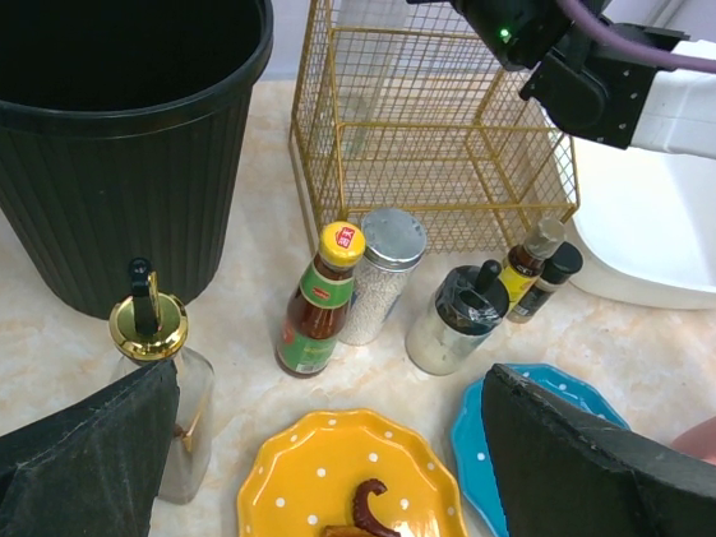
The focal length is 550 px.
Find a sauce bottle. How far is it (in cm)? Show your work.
Location: (317, 311)
Edges: (298, 288), (348, 311)
Span in pixels = sqrt((348 - 298)^2 + (311 - 288)^2) = 55 px
Physical span ≈ 4.4 cm
Depth = focal length * physical span / span in pixels = 550 * 4.4 / 55 = 44.0 cm
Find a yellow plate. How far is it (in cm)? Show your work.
Location: (340, 449)
Edges: (238, 510), (461, 510)
Span in pixels = 461 - 238 = 223 px
Physical span ≈ 19.2 cm
Depth = focal length * physical span / span in pixels = 550 * 19.2 / 223 = 47.4 cm
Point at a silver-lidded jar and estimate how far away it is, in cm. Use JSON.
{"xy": [396, 235], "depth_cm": 45.6}
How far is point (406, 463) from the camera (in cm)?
50.3
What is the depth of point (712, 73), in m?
0.325
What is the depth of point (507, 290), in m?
0.544
